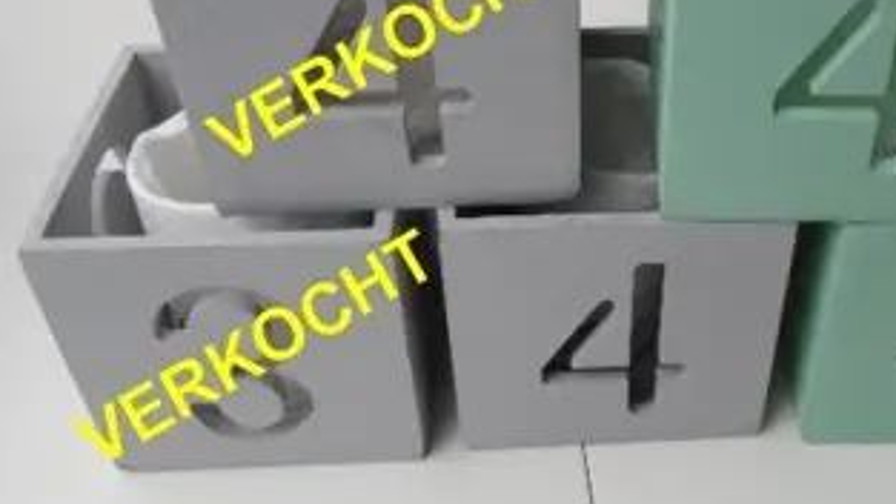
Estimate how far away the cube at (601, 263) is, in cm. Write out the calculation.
Edge pixels: (620, 27), (620, 440)
Real size: about 17.1 cm
Size in pixels = 440 - 27 = 413 px
Focal length: about 1030 px
Distance = focal length * real size / size in pixels = 1030 * 17.1 / 413 = 42.6 cm
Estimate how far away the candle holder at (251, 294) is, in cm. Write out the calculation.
Edge pixels: (149, 47), (152, 472)
Real size: about 17.2 cm
Size in pixels = sqrt((152 - 149)^2 + (472 - 47)^2) = 425 px
Distance = focal length * real size / size in pixels = 1030 * 17.2 / 425 = 41.7 cm
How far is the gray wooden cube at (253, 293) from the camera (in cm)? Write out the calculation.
Edge pixels: (158, 48), (158, 471)
Real size: about 17.2 cm
Size in pixels = 471 - 48 = 423 px
Distance = focal length * real size / size in pixels = 1030 * 17.2 / 423 = 41.9 cm
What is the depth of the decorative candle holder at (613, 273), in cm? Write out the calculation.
Edge pixels: (618, 28), (615, 441)
Real size: about 17.0 cm
Size in pixels = sqrt((618 - 615)^2 + (441 - 28)^2) = 413 px
Distance = focal length * real size / size in pixels = 1030 * 17.0 / 413 = 42.4 cm
